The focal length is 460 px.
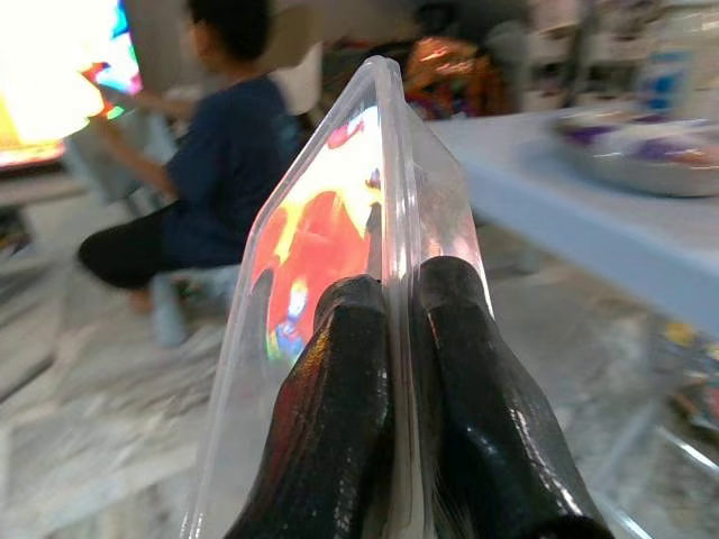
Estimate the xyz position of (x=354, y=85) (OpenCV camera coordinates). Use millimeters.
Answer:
(-2, -61, 155)

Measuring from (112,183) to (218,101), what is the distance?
34.6 centimetres

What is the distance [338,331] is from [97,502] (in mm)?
1055

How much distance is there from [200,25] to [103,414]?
0.886m

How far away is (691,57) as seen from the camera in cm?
42.7

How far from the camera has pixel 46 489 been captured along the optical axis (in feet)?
2.947

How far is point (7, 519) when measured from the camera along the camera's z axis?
2.815ft

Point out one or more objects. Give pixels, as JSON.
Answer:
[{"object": "clear plastic container", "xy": [370, 258]}]

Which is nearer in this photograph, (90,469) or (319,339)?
(319,339)

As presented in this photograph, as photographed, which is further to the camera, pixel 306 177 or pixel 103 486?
pixel 103 486

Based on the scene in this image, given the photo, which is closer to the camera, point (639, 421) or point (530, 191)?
point (530, 191)

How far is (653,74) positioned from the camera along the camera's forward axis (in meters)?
0.444

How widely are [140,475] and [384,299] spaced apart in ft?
3.389

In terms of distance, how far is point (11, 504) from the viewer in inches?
34.57

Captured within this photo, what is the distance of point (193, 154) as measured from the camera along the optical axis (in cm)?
92.4

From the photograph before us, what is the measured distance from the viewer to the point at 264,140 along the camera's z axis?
96.2cm

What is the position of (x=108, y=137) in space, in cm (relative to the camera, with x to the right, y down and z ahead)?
(-56.6, -28.5, 100.9)

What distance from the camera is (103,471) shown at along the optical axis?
92.6cm
